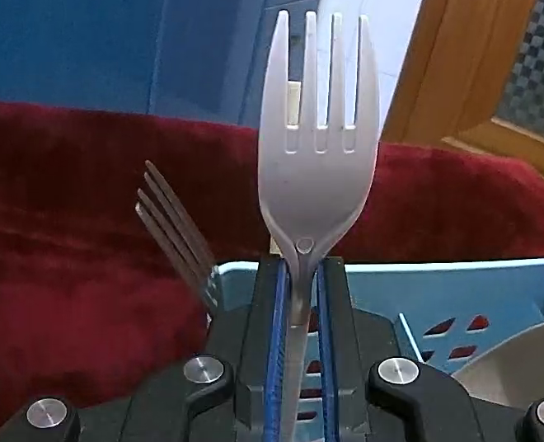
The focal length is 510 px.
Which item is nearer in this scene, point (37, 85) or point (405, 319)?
point (405, 319)

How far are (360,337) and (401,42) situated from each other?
143.5cm

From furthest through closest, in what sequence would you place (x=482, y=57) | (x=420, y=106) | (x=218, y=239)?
(x=420, y=106) → (x=482, y=57) → (x=218, y=239)

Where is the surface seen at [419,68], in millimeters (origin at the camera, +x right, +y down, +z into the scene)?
(430, -435, 1388)

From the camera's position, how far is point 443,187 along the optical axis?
417mm

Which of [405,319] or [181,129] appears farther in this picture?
[181,129]

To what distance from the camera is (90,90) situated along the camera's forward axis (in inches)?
27.81

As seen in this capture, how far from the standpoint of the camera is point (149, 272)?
27.7cm

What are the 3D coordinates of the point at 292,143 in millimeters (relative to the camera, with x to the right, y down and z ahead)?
(4, -17, 111)

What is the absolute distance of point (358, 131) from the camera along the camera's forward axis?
108 mm

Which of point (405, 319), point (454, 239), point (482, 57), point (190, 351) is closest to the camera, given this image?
point (405, 319)

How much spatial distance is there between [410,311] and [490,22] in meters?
1.330

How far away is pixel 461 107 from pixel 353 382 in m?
1.463

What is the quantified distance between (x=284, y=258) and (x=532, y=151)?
1.477m

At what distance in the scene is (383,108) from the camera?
4.914ft

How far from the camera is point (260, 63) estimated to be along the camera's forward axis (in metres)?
1.217

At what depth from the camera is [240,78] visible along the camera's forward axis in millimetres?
1159

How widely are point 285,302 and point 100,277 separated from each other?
184mm

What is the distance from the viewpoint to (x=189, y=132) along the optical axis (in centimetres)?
40.6

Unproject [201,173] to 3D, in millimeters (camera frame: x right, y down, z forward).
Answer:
(-51, -33, 365)

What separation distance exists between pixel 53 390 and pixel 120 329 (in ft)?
0.159

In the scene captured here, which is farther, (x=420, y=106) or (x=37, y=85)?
(x=420, y=106)

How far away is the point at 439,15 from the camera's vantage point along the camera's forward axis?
4.220ft
